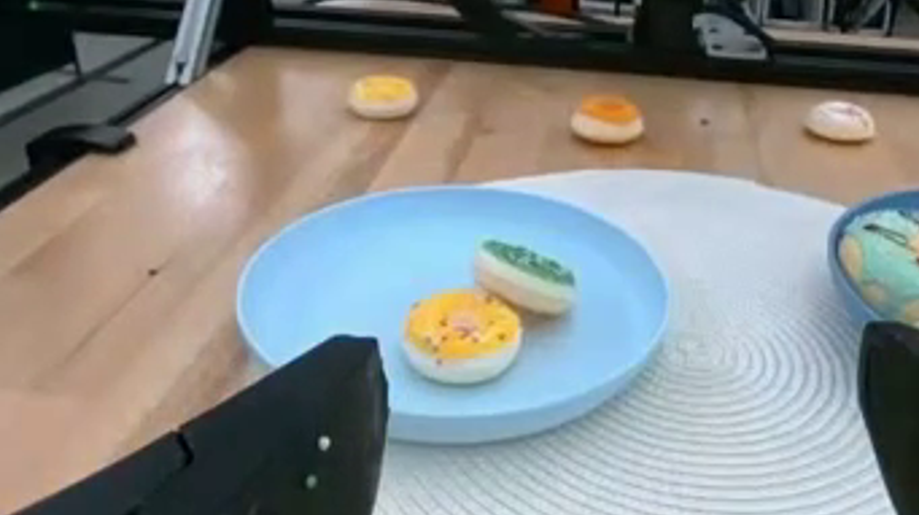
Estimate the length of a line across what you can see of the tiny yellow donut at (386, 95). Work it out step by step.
True size: about 4.8 cm
Opposite edges: (349, 97), (416, 97)
Size in the image = 416 - 349 = 67 px
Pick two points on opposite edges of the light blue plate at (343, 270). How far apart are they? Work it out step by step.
True size: about 17.6 cm
Opposite edges: (238, 315), (667, 315)
Size in the image = 667 - 238 = 429 px
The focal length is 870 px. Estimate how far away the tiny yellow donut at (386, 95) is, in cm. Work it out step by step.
Distance from the camera = focal length * true size / size in the image = 870 * 4.8 / 67 = 62.3 cm
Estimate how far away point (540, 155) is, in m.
0.564
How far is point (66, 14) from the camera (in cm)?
79.3
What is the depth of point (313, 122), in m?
0.605
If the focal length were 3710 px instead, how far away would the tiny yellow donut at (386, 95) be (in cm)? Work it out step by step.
Distance from the camera = focal length * true size / size in the image = 3710 * 4.8 / 67 = 265.8 cm
